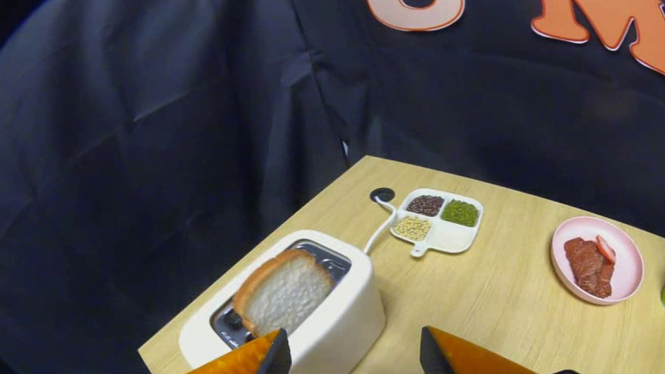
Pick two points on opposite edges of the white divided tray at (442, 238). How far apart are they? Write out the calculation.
Real size ~ 15.7 cm
Edge pixels: (396, 215), (476, 235)
Size in pixels = sqrt((476 - 396)**2 + (235 - 215)**2) = 82 px
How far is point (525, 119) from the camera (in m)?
0.537
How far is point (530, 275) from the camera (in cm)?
38.8
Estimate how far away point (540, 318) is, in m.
0.326
